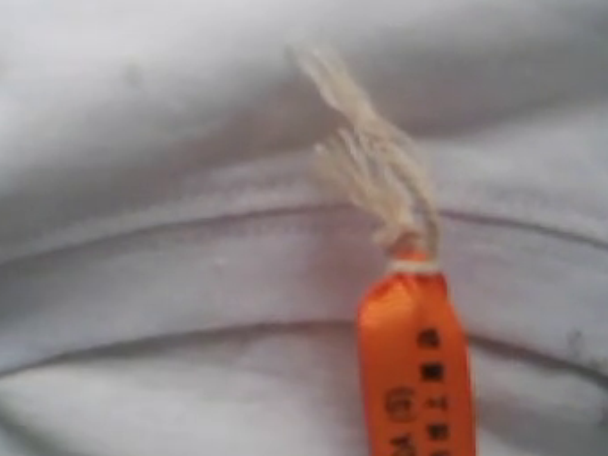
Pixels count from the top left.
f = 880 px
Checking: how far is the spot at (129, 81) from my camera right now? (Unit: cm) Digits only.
11.3
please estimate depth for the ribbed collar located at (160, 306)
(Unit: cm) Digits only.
12.2
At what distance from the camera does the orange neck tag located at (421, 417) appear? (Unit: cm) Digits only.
11.6
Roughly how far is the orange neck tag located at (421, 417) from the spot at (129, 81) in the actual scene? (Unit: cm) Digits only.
5.7
